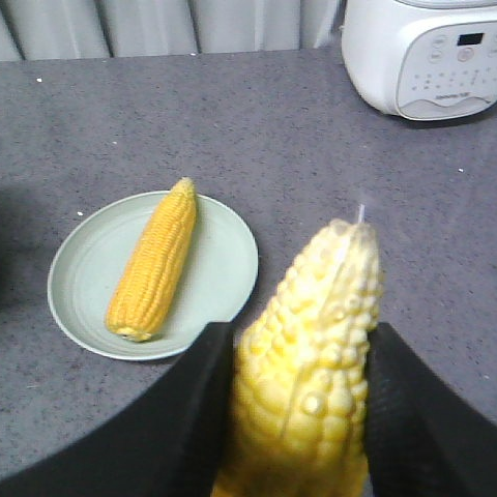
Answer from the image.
the bright yellow husked corn cob located at (142, 297) how wide
Answer in cm. Leave out the unit. -> 4.6
closest to cam between the round cream ceramic plate and the bright yellow husked corn cob located at (142, 297)? -> bright yellow husked corn cob
